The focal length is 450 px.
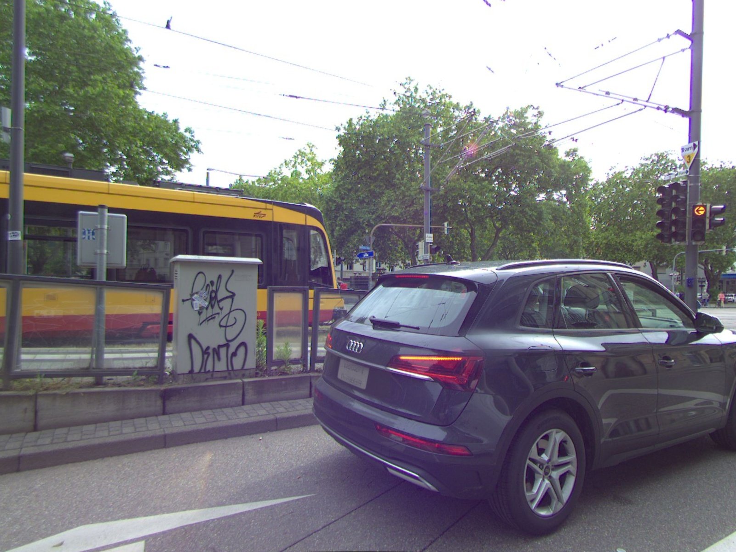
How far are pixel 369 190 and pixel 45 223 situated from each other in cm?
4157

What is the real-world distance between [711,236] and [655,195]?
6334 centimetres

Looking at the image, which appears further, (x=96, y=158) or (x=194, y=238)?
(x=96, y=158)

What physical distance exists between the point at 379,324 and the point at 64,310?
835cm

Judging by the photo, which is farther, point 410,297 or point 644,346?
point 410,297

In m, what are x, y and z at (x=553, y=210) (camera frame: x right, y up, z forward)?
(16.70, 5.63, 41.06)

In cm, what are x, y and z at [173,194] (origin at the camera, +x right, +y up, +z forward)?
(-428, 171, 990)

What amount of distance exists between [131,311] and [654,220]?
12.0m

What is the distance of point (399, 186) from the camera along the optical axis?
43430 mm

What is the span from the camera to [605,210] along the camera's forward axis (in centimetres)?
7747

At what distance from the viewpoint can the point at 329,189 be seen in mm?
47127

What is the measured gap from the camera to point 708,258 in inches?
2382

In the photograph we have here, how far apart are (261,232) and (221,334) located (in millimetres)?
6500

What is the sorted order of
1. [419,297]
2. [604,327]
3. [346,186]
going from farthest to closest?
[346,186]
[419,297]
[604,327]

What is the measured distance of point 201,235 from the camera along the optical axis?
1248cm

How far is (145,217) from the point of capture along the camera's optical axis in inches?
377

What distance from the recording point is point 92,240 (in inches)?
166

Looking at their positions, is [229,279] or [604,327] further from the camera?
[229,279]

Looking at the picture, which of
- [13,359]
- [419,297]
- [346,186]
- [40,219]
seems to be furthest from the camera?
[346,186]

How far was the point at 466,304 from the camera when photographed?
8.85ft

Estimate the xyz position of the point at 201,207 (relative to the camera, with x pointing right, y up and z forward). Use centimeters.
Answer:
(-376, 149, 1020)

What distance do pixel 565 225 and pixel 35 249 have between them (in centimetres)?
4430

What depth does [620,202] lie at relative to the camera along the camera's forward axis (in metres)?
76.1
